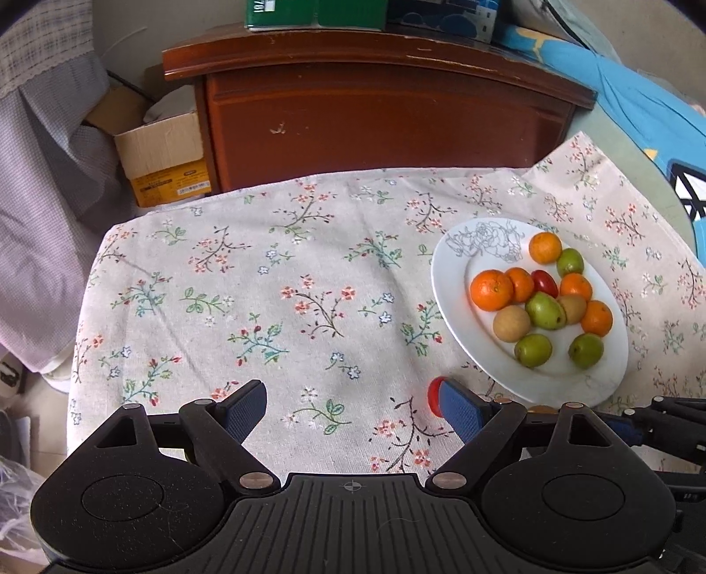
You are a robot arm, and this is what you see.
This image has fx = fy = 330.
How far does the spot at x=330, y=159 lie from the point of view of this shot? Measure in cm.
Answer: 32.0 cm
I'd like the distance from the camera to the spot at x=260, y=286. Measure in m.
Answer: 0.252 m
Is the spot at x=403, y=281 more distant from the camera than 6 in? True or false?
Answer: true
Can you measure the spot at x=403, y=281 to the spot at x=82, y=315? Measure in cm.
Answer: 28.3 cm
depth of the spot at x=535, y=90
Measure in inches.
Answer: 10.7 in
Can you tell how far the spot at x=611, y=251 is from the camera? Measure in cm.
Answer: 32.0 cm
